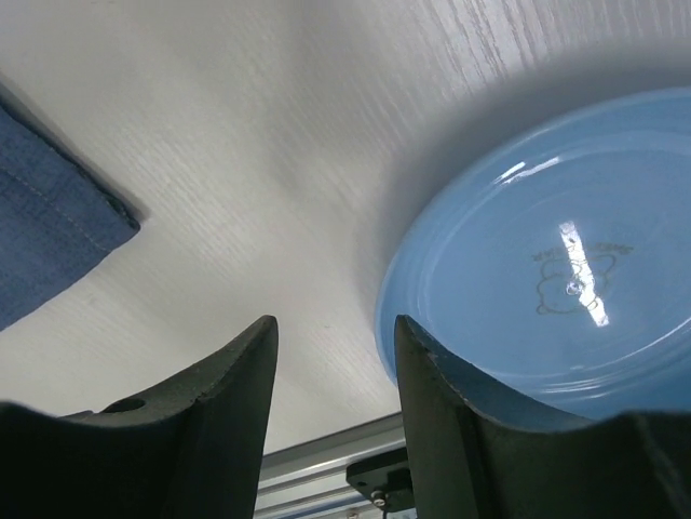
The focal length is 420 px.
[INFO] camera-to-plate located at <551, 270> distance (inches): 8
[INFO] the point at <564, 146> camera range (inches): 7
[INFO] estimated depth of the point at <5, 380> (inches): 11
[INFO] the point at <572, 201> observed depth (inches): 7
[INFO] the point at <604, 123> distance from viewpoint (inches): 6
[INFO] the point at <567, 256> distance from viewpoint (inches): 8
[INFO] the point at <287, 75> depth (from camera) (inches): 6
